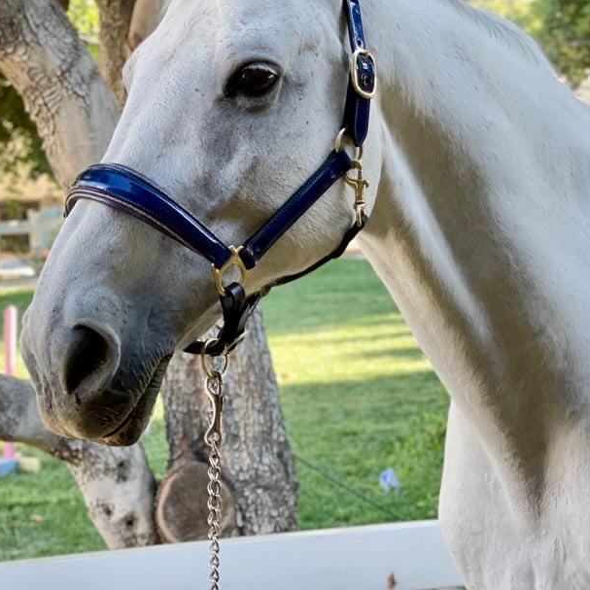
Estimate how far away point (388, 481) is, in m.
5.832
